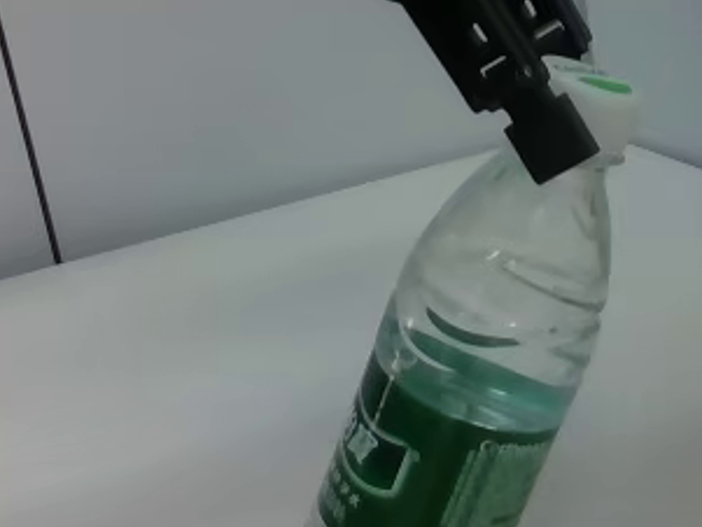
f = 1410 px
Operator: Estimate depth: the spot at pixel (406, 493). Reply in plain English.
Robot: The depth of the spot at pixel (406, 493) is 40.5 cm.
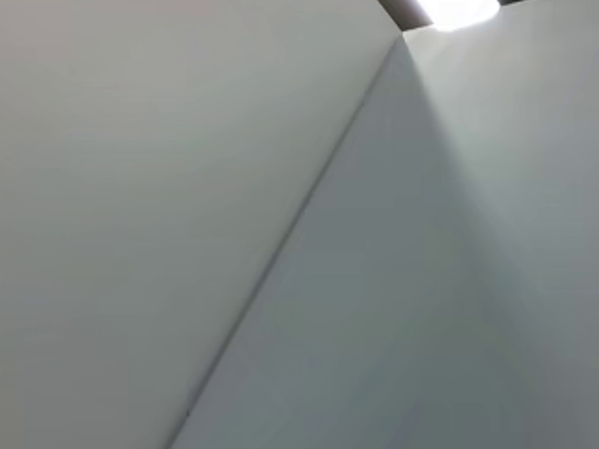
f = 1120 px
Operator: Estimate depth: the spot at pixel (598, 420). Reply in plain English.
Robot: The depth of the spot at pixel (598, 420) is 67.0 cm.
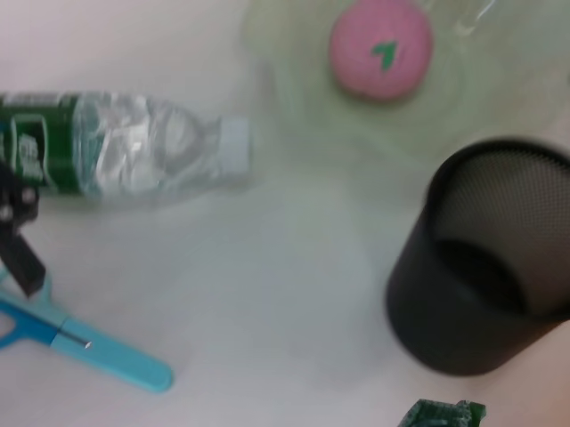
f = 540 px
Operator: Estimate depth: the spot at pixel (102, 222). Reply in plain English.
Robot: The depth of the spot at pixel (102, 222) is 33.5 cm.
